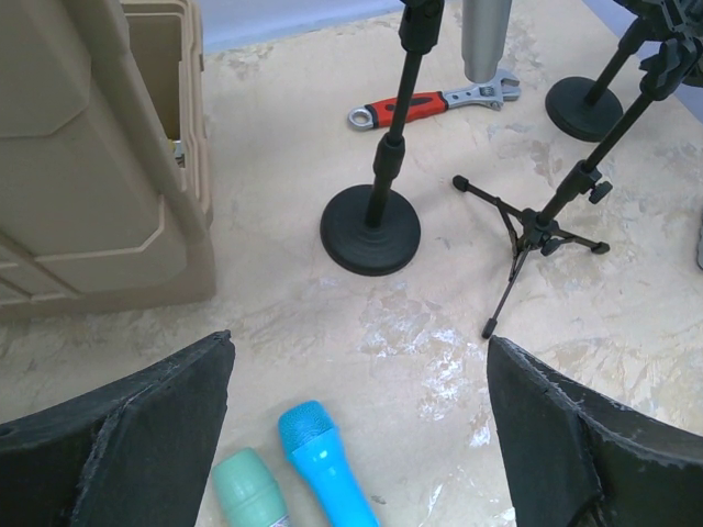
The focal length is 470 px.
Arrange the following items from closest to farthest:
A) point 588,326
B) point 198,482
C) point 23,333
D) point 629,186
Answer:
1. point 198,482
2. point 23,333
3. point 588,326
4. point 629,186

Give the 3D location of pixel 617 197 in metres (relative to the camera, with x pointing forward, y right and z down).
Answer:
(0.579, 0.342, -0.085)

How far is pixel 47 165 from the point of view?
6.33 inches

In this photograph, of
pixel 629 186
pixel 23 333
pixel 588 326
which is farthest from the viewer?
pixel 629 186

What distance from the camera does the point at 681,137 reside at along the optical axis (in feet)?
2.099

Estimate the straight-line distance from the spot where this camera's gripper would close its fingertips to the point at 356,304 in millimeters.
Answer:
334

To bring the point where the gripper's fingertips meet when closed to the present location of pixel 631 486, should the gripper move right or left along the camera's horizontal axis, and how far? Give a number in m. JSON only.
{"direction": "right", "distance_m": 0.036}

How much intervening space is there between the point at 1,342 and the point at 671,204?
0.755 m

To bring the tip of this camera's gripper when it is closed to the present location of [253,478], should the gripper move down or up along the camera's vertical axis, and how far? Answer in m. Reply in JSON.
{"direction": "down", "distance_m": 0.140}

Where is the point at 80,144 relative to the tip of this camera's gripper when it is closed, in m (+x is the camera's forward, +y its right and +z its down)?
(0.009, -0.090, -0.064)

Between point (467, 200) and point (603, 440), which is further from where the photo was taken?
point (467, 200)

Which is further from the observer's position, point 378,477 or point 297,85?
point 297,85

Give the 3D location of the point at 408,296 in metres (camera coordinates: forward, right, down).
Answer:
(0.490, 0.060, 0.035)

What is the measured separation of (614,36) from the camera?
73.0cm

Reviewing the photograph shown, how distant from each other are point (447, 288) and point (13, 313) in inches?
15.83

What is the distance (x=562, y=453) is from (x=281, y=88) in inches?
23.39

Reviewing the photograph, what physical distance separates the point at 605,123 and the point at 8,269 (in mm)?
664

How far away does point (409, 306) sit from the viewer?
48.6 centimetres

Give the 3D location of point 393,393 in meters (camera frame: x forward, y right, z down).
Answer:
(0.445, 0.041, 0.123)

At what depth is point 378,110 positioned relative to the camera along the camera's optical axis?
0.584 m

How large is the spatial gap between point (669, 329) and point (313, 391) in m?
0.398

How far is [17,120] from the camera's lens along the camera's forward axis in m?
0.135

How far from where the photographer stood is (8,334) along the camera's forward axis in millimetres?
439

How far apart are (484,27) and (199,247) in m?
0.257

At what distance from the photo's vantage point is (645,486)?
59 millimetres

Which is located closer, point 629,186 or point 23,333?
point 23,333

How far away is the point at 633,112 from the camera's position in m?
0.330
